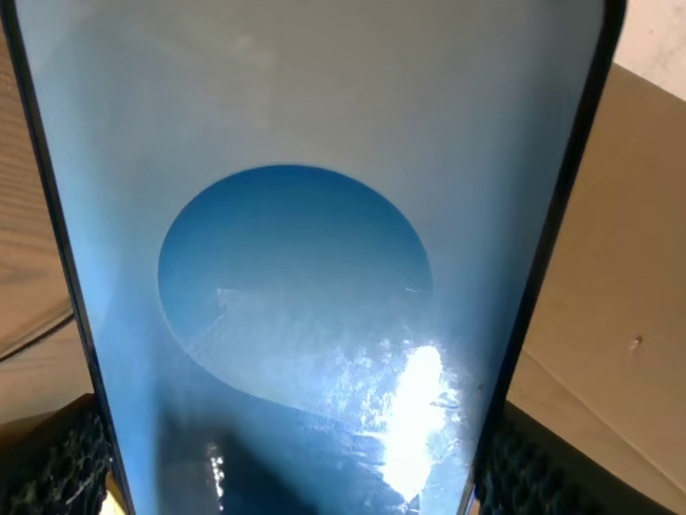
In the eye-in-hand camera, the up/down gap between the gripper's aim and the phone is 57 mm up.
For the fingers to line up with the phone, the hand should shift 3 mm right.
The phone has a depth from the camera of 66 mm.
